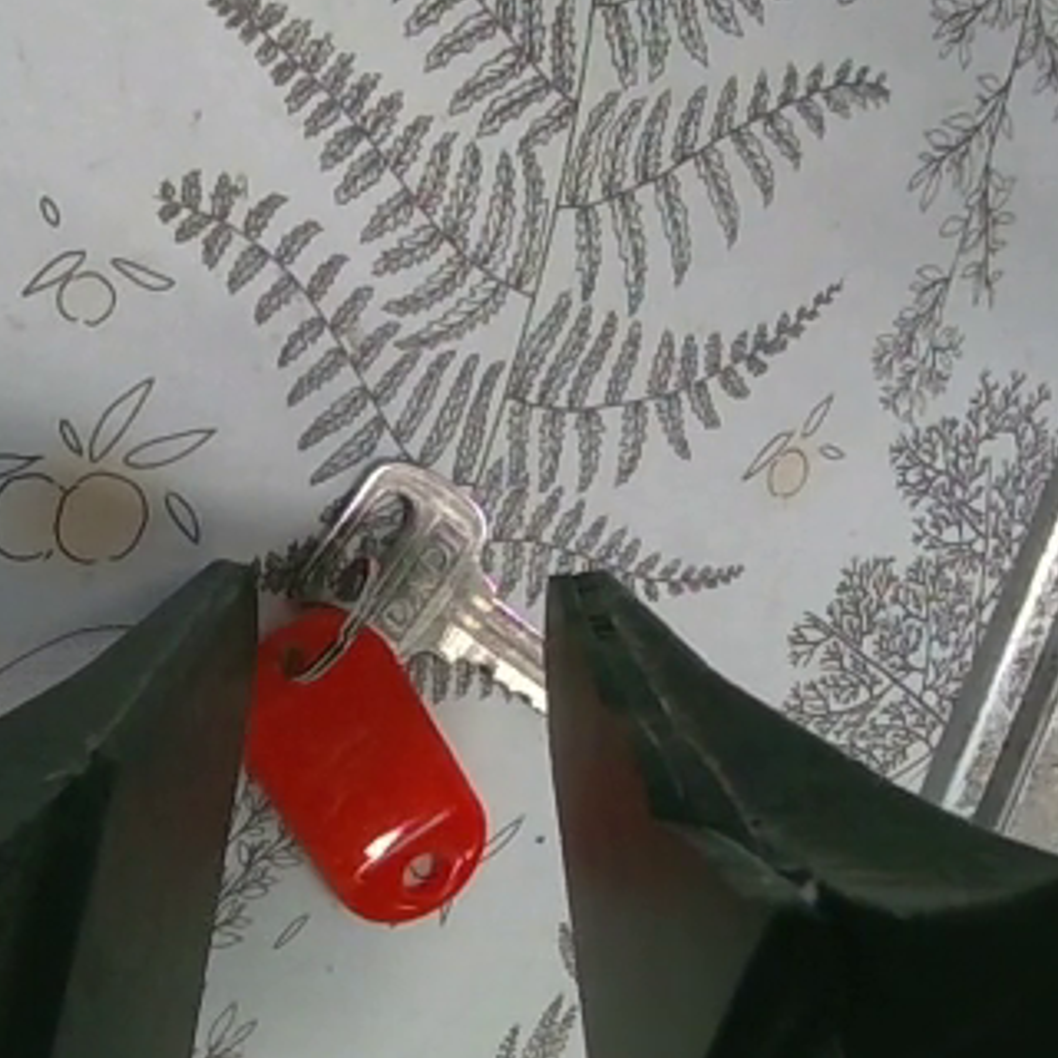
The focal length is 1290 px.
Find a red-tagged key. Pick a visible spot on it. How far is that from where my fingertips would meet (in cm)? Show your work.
Where the fingertips would meet: at (392, 595), depth: about 14.9 cm
Red-tagged key: at (368, 788), depth: about 16.0 cm
Ahead = object depth - fingertip depth = 16.0 - 14.9 = 1.1 cm
Right of the fingertips: about -0.3 cm
Down from the fingertips: about 2.5 cm
Straight-line distance = sqrt(ahead^2 + right^2 + down^2) = sqrt(1.1^2 + (-0.3)^2 + 2.5^2) = 2.7 cm
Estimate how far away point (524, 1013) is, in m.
0.185
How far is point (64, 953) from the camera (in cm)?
7.1
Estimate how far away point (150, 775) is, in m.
0.092
